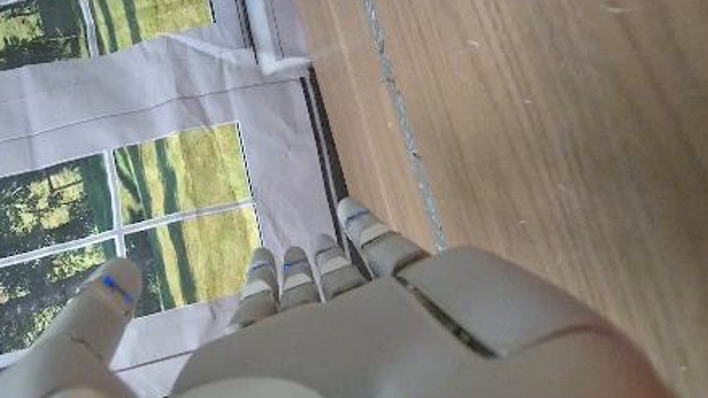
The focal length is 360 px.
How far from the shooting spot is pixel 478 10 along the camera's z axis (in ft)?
0.613

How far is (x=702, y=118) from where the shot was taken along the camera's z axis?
11.6 centimetres

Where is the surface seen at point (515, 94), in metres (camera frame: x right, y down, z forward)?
(0.067, -0.041, 0.177)

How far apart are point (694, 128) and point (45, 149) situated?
637 millimetres

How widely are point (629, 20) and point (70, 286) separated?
581mm

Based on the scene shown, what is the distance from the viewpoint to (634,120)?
0.431 feet

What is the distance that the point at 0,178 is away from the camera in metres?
0.435

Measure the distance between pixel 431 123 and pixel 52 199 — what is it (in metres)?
0.519

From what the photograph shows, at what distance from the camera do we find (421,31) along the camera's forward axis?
240mm

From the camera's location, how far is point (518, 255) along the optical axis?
0.202 metres

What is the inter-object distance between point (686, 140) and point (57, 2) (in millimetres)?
730

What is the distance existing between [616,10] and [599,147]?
1.54 inches

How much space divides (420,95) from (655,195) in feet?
0.500

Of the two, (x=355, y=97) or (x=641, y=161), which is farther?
(x=355, y=97)

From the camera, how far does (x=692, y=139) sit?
119 millimetres

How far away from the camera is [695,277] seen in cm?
12.6

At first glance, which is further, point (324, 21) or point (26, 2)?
point (26, 2)

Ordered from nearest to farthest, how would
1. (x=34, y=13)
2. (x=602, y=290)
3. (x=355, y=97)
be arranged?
(x=602, y=290)
(x=355, y=97)
(x=34, y=13)

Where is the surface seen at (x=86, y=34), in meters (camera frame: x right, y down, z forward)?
(-0.417, -0.238, 0.506)

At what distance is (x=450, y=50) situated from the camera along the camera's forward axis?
21.6cm

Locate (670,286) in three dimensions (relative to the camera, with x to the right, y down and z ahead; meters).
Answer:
(0.095, 0.026, 0.133)

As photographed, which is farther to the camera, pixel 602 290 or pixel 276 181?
pixel 276 181

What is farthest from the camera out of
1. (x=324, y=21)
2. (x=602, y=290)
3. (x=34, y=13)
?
(x=34, y=13)
